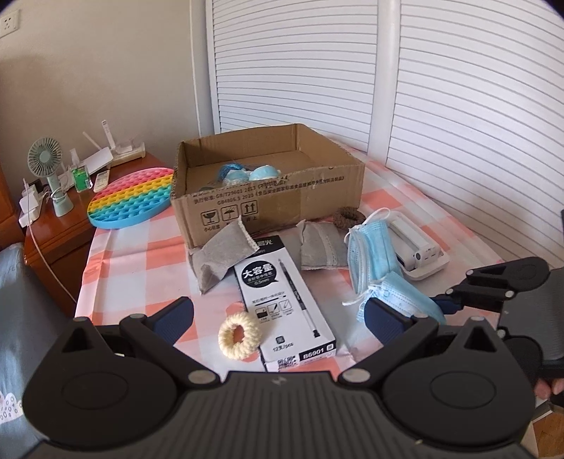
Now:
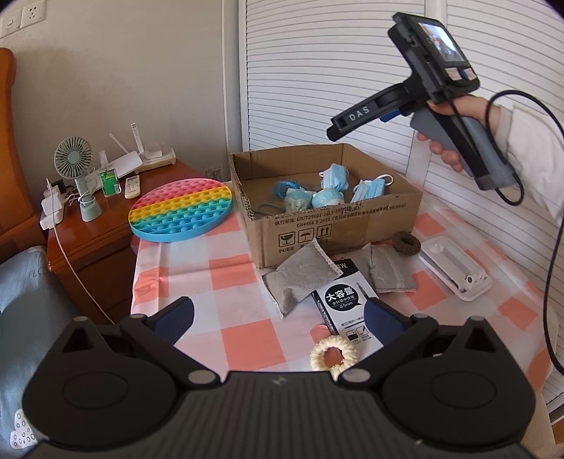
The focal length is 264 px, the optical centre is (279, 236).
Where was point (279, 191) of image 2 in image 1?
[223, 173]
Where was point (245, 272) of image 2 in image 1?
[177, 252]
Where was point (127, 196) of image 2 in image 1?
[95, 190]
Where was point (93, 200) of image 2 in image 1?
[64, 196]
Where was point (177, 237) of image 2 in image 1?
[124, 223]
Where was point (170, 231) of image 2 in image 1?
[119, 218]
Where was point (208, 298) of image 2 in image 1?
[140, 277]
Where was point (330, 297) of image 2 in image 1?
[247, 273]
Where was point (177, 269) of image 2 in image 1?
[119, 252]
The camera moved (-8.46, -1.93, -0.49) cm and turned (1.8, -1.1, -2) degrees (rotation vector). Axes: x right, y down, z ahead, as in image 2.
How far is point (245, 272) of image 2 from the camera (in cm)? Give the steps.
In image 1: (177, 252)
Lens distortion: too large to triangulate
Depth ≈ 33.5 cm
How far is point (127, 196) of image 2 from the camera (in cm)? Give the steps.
In image 1: (95, 190)
Lens distortion: too large to triangulate
Depth ≈ 59.1 cm
